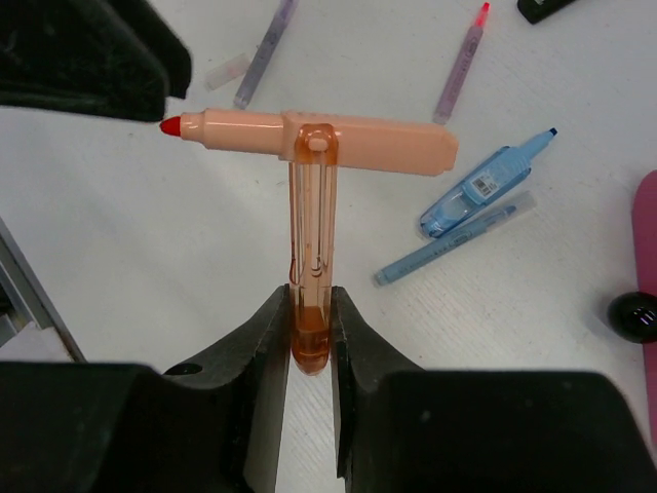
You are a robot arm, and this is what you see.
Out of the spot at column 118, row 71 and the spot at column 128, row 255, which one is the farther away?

spot at column 128, row 255

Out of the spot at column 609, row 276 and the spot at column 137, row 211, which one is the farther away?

spot at column 137, row 211

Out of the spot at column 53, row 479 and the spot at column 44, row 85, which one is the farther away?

spot at column 44, row 85

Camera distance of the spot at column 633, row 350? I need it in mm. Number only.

253

